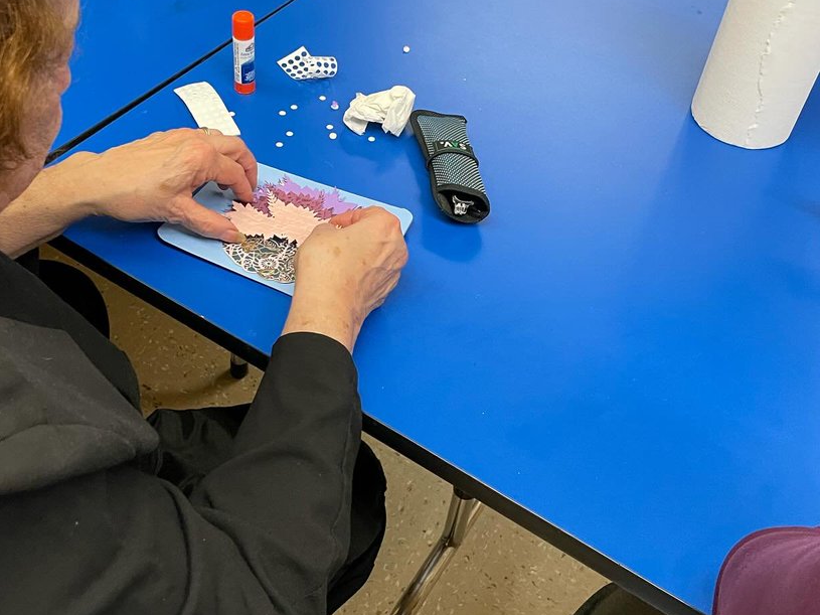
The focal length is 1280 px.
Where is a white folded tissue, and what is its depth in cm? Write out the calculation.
Pixel: (380, 111)
Edges: (344, 118), (414, 102)
Size in the image = √((414 − 344)² + (118 − 102)²) = 72 px
Real size ≈ 7.5 cm
Distance from the camera = focal length × real size ÷ size in the image = 1280 × 7.5 ÷ 72 = 133.3 cm
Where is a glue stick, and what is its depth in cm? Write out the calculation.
Pixel: (244, 52)
Edges: (242, 11), (246, 94)
Size in the image = √((246 − 242)² + (94 − 11)²) = 83 px
Real size ≈ 8.9 cm
Distance from the camera = focal length × real size ÷ size in the image = 1280 × 8.9 ÷ 83 = 137.3 cm
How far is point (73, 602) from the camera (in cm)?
87.4
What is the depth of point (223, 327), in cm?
117.2
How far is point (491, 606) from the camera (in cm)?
169.6
